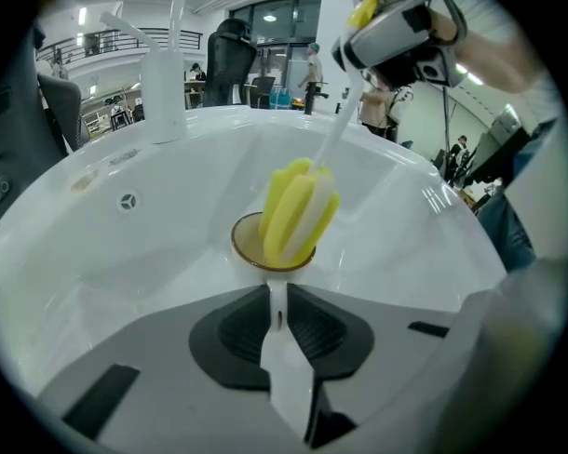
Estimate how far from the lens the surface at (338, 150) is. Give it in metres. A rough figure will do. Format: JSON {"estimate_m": 0.23}
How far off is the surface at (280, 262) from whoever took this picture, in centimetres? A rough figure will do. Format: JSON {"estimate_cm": 11}
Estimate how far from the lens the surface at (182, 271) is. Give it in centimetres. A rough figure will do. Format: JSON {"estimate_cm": 17}
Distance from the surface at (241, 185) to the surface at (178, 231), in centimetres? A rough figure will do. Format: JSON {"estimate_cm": 14}
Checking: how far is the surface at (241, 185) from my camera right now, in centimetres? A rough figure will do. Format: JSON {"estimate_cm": 26}
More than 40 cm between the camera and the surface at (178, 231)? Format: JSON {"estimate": false}
